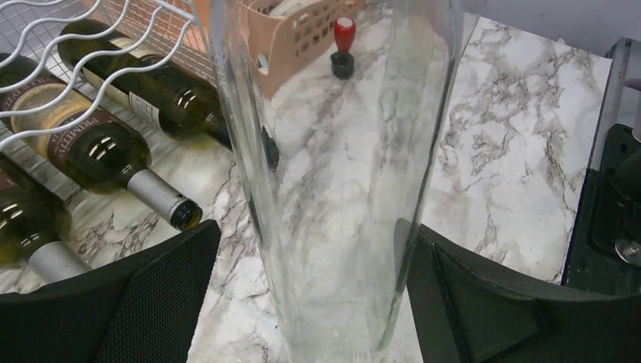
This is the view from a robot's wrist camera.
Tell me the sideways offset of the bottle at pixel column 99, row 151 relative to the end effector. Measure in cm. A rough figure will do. Probably 19 cm left.
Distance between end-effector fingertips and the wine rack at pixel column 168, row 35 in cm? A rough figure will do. It's 41 cm.
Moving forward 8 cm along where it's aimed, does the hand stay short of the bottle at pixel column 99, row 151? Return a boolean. true
